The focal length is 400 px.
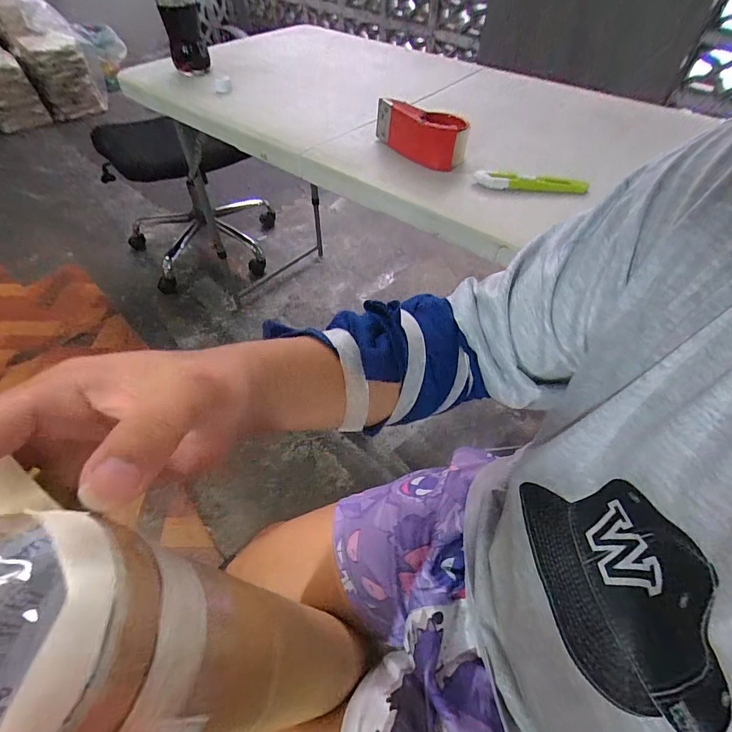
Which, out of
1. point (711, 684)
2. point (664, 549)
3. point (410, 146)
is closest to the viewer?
point (711, 684)

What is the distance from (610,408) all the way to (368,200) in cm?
48.4

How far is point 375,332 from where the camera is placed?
28.3 centimetres

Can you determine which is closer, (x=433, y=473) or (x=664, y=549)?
(x=664, y=549)

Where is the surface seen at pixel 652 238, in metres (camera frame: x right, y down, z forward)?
(0.159, -0.071, 0.223)

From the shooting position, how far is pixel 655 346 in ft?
0.73

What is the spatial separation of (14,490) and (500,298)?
0.30 m

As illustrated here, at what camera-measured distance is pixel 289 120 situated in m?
0.98

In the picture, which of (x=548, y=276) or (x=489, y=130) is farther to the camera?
(x=489, y=130)

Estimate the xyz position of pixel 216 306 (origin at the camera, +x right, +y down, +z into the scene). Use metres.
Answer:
(-0.611, -0.242, 1.637)

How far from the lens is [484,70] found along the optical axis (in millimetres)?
938

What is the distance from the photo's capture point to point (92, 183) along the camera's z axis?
2306 millimetres

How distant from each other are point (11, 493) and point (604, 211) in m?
0.35

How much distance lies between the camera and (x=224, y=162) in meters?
1.29

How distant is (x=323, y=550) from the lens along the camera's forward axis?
45.8cm

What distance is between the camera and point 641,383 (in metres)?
0.22

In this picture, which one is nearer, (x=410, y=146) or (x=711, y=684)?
(x=711, y=684)

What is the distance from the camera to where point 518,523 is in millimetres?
344

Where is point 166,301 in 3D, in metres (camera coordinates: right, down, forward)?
(-0.830, -0.268, 1.675)

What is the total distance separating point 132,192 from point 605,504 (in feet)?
9.01

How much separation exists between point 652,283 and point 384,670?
43.9 cm

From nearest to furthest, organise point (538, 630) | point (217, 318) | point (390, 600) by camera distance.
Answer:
point (538, 630) → point (390, 600) → point (217, 318)

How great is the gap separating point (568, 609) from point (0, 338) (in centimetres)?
196.3
